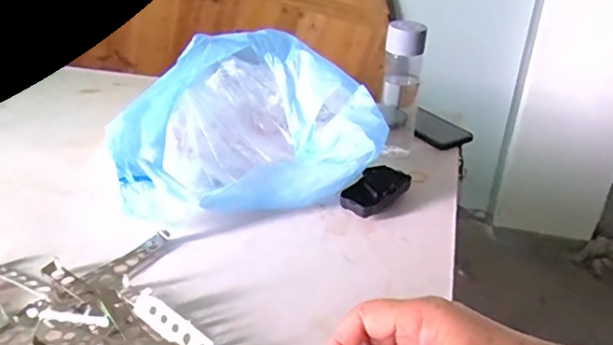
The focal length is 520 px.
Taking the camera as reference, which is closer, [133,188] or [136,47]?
[133,188]

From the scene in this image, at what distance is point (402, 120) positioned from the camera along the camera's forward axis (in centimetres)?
78.7

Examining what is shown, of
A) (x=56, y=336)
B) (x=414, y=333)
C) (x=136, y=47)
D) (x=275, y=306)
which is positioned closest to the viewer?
(x=414, y=333)

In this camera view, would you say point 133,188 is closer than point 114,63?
Yes

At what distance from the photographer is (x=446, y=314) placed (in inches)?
12.50

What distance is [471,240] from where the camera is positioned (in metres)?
1.71

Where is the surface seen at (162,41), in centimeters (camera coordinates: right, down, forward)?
(-41.0, -37.3, 147.5)

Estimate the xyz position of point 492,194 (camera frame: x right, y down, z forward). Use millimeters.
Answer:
(631, 74, 1758)

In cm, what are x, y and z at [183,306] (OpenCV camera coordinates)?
(-12.4, 13.5, 52.4)

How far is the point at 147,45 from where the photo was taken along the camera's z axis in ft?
5.01

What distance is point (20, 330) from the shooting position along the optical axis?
479 millimetres

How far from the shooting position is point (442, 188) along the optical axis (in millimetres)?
718

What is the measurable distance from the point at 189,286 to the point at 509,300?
142.1cm

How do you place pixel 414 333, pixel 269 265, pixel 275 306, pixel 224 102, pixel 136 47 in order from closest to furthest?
pixel 414 333
pixel 275 306
pixel 269 265
pixel 224 102
pixel 136 47

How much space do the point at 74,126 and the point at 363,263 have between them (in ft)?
1.76

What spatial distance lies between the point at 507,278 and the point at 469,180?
0.34 meters

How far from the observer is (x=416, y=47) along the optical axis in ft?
2.36

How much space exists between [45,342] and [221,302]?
162mm

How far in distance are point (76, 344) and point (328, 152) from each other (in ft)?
1.11

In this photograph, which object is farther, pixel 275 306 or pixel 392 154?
pixel 392 154

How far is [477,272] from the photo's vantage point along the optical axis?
5.537 ft

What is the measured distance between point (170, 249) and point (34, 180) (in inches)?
10.46

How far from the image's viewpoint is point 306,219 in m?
0.65
